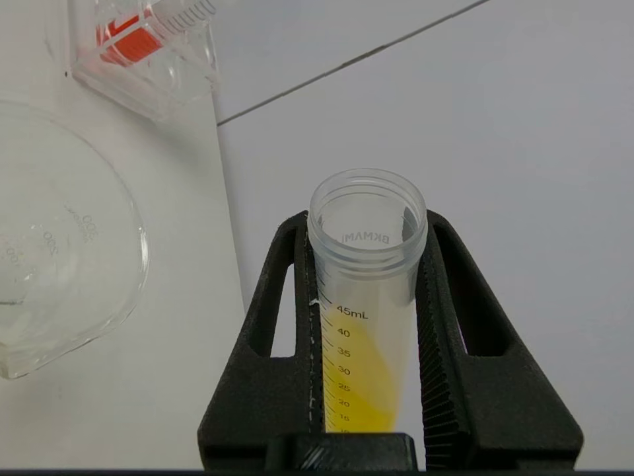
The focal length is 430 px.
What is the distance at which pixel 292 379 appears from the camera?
78 mm

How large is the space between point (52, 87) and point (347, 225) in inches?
10.18

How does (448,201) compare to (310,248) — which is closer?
(310,248)

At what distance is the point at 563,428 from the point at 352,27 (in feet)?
1.405

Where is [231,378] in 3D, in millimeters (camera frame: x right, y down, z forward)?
(-15, 25, 78)

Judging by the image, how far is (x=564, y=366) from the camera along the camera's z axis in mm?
303

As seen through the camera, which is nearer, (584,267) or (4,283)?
(4,283)

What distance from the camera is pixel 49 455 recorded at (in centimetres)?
21.2

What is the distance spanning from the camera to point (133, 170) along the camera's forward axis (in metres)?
0.329

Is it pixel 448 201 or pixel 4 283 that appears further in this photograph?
pixel 448 201

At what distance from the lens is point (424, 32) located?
39.1 cm

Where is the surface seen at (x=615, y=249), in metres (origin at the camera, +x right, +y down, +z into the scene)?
(0.215, 0.008, 0.301)

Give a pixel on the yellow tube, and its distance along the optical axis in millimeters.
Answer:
(364, 310), 113 millimeters

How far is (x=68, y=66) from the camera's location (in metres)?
0.301

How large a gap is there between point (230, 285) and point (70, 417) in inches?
7.41

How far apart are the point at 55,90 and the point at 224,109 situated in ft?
0.677

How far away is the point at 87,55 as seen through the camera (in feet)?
0.997

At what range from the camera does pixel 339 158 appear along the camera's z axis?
407 mm
